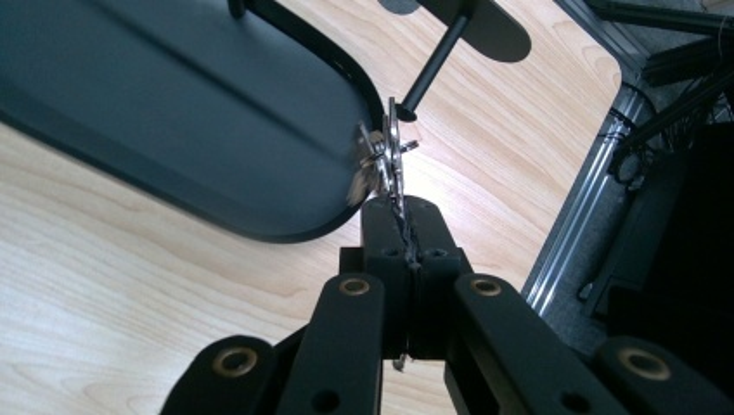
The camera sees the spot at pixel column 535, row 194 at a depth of 0.365 metres.
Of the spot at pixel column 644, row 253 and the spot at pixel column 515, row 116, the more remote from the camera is the spot at pixel column 644, row 253.
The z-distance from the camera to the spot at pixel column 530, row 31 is 0.350 metres.
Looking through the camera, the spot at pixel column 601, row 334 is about 1.237 metres away.
